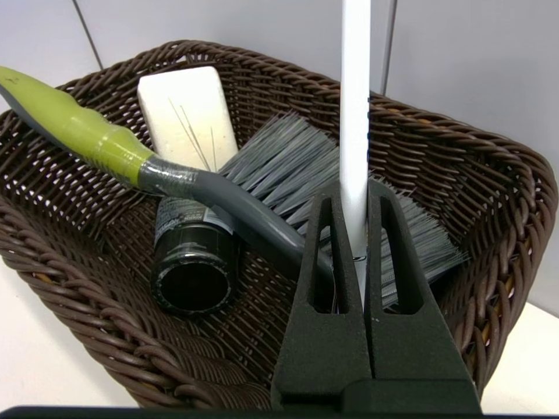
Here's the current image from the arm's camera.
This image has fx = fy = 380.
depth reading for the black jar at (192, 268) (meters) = 0.25
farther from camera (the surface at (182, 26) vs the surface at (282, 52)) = surface at (182, 26)
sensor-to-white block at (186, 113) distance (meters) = 0.33
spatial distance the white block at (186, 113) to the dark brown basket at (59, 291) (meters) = 0.20
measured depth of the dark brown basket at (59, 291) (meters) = 0.17
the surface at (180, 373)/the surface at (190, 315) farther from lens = surface at (190, 315)
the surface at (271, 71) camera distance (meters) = 0.32
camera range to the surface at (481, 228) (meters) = 0.22
